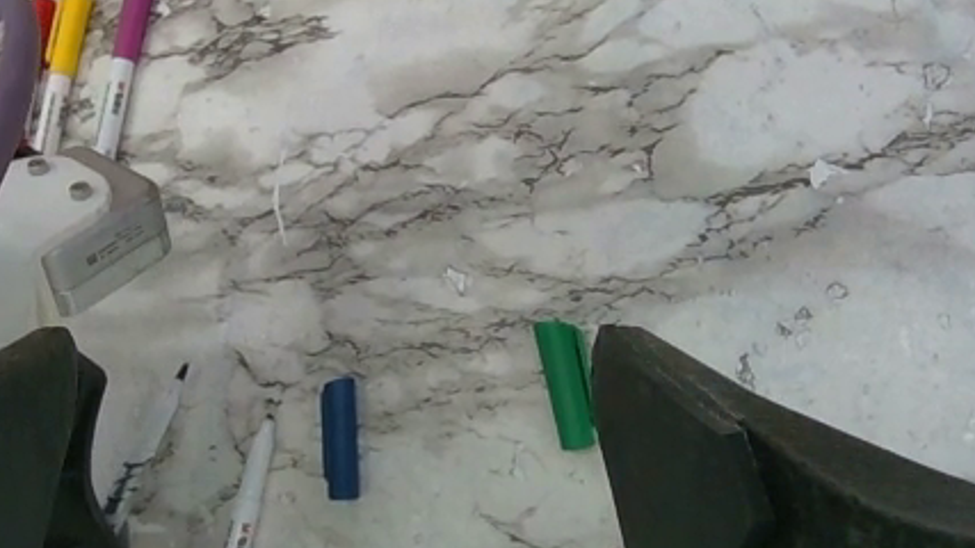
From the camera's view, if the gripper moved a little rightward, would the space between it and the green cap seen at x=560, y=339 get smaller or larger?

smaller

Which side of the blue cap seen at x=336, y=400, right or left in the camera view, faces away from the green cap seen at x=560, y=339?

left

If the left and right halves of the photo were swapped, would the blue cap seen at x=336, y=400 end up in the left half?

no

